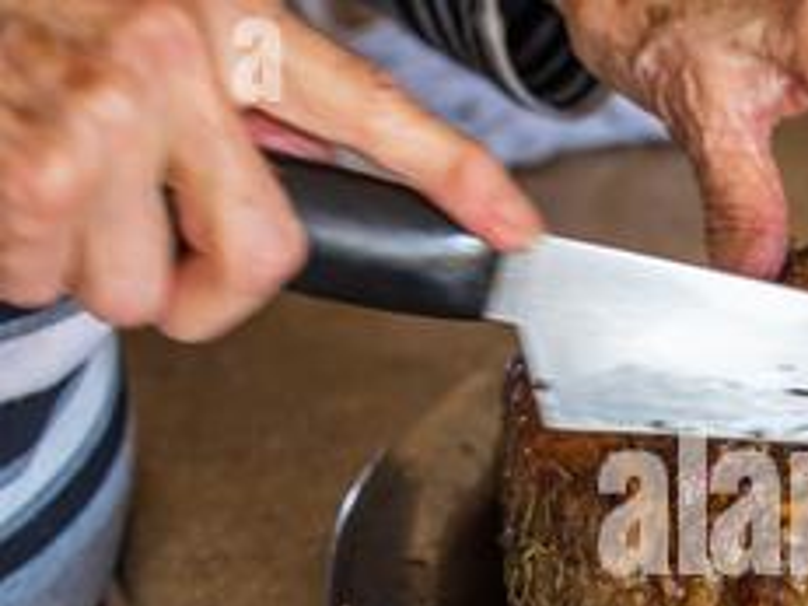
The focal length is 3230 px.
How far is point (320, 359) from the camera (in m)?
1.105
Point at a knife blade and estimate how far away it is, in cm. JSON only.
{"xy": [704, 341], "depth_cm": 83.6}
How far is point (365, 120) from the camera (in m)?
0.802
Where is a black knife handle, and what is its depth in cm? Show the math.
Pixel: (383, 246)
Opposite edges: (274, 166), (484, 299)
Size in the image = sqrt((484 - 274)**2 + (299 - 166)**2) = 249 px
True size ~ 6.2 cm
Distance from the camera = focal length * true size / size in the image = 3230 * 6.2 / 249 = 80.4 cm
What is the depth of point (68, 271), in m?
0.797
